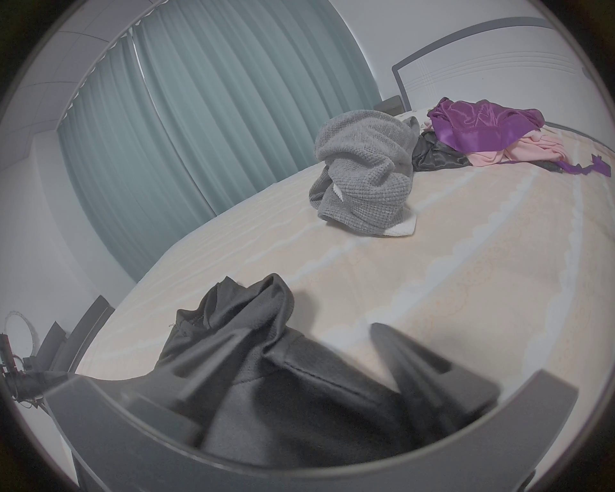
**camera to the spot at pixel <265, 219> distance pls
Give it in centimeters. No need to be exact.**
37

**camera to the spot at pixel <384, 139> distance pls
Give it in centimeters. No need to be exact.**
18

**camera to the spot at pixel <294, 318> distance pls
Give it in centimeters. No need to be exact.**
11

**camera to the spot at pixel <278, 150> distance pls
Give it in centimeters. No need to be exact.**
115

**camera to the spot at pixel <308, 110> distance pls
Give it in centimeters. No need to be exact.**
105

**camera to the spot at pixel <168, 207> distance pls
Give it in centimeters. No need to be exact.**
121

